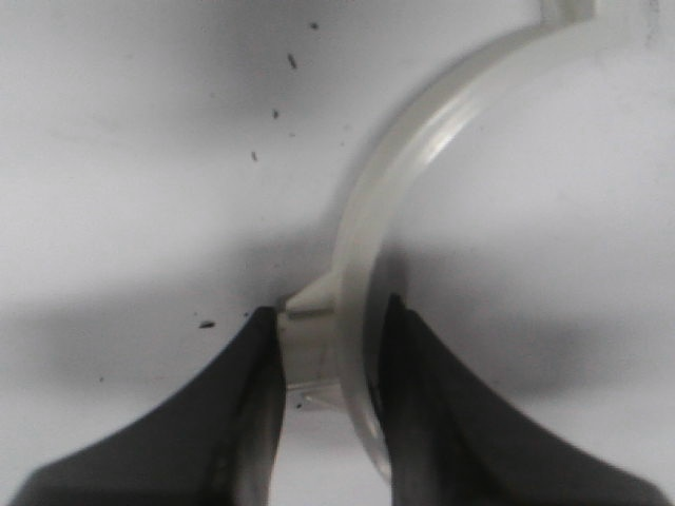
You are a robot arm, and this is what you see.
<question>From this vantage point, how far off is the surface at 323,57? Measure in centimetres.</question>
<answer>11.0</answer>
<question>From this vantage point, how far off is the surface at 77,367? Measure in centimetres.</question>
<answer>12.9</answer>
<question>From this vantage point, how far off is the surface at 276,215? Measure in centimetres.</question>
<answer>12.0</answer>
<question>From this vantage point, how far off is the surface at 387,136? Measure in centimetres.</question>
<answer>11.4</answer>
<question>From this vantage point, how far off is the surface at 531,36? Measure in centimetres.</question>
<answer>10.8</answer>
<question>From this vantage point, how far off is the surface at 635,124? Measure in centimetres.</question>
<answer>11.8</answer>
<question>Could you estimate how far the surface at 351,61 is from the camera? Measure in centimetres.</question>
<answer>11.0</answer>
